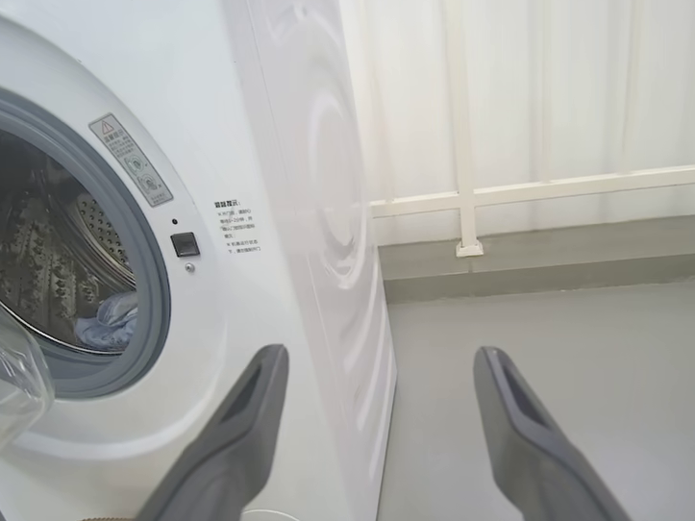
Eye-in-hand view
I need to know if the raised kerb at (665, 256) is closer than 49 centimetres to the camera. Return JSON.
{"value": false}
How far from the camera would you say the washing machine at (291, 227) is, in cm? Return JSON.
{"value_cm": 43}
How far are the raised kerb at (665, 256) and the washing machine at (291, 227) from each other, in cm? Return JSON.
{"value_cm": 108}
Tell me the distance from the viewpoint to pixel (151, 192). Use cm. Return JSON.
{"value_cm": 42}
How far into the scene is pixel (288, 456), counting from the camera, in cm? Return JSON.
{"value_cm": 49}
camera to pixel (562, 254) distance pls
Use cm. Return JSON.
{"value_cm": 124}
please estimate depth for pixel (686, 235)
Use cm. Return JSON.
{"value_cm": 121}
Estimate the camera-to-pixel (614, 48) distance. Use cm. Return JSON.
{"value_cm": 121}
